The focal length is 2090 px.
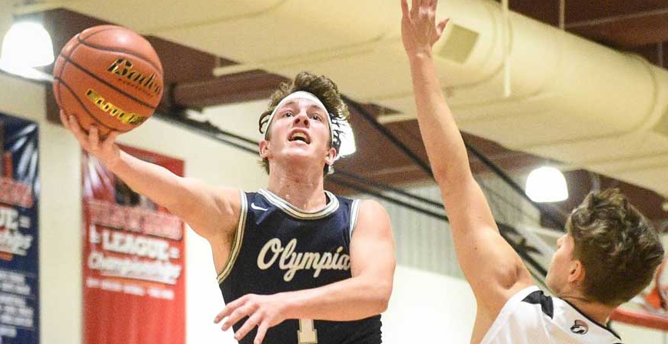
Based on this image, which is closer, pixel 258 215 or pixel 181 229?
pixel 258 215

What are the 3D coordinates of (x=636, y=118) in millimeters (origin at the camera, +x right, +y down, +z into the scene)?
(2442, -434, 16883)

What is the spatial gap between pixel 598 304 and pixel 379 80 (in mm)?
9444

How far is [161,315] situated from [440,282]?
7189 mm

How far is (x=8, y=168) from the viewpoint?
16381mm

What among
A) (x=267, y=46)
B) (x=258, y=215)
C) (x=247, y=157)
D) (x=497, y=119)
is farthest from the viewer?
(x=247, y=157)

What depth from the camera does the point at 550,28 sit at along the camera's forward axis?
1598 centimetres

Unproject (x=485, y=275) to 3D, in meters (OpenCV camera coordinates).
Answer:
(0.39, 0.26, 5.38)

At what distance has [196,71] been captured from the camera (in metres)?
17.8

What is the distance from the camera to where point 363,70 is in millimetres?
14540

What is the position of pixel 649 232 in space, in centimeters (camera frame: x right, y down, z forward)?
(83, 16, 550)

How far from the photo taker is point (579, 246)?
545cm

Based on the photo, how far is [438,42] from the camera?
14324 mm

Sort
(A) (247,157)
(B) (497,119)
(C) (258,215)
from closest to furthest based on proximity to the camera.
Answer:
(C) (258,215), (B) (497,119), (A) (247,157)

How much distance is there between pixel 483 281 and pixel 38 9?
9109 millimetres

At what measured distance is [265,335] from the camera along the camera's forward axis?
24.6ft

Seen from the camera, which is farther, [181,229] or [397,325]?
[397,325]

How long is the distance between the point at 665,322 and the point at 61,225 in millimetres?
5242

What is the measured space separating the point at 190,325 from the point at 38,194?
294cm

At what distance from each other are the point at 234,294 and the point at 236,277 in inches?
2.5

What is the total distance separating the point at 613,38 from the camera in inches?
696

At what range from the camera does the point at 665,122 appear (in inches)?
688
